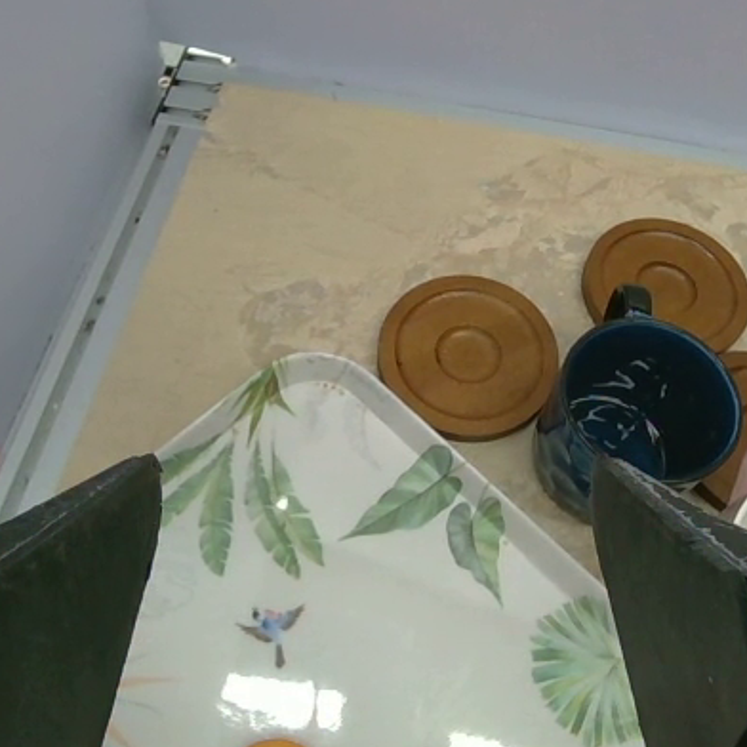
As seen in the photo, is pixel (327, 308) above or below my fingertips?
above
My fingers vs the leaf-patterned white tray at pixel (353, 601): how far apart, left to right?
left 22 mm
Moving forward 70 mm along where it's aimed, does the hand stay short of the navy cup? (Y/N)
Y
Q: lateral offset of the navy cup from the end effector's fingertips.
right 136 mm
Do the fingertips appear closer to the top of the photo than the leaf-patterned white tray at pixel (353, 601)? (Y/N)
Y
